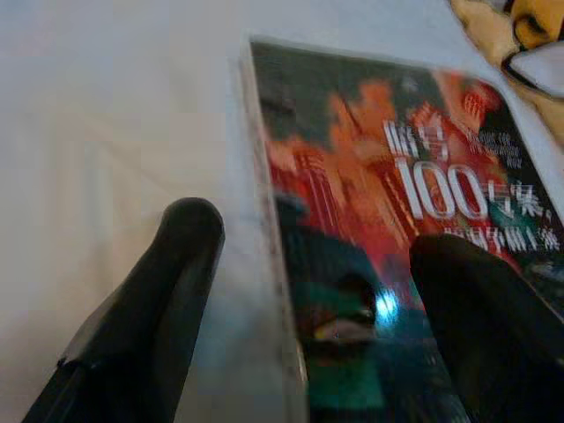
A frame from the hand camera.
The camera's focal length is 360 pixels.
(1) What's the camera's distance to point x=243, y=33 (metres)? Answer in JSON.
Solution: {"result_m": 0.161}
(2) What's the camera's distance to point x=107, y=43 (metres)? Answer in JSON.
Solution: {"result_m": 0.135}
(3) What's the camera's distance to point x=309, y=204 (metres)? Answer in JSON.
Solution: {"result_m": 0.124}
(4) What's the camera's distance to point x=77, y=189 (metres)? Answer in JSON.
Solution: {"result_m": 0.106}
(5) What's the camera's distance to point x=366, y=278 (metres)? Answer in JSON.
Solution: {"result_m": 0.119}
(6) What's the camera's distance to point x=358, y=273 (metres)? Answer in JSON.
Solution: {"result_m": 0.119}
